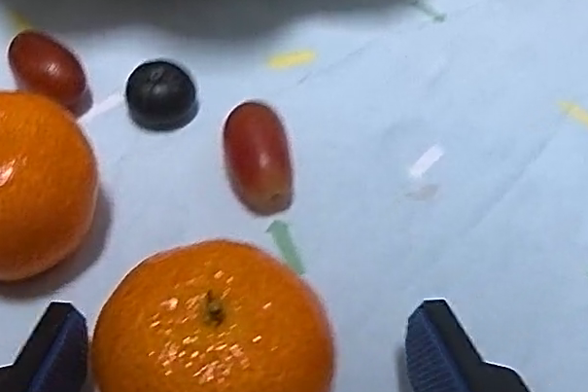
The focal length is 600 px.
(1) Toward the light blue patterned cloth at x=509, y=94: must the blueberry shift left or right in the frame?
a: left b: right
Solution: b
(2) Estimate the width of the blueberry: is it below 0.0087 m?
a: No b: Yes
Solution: a
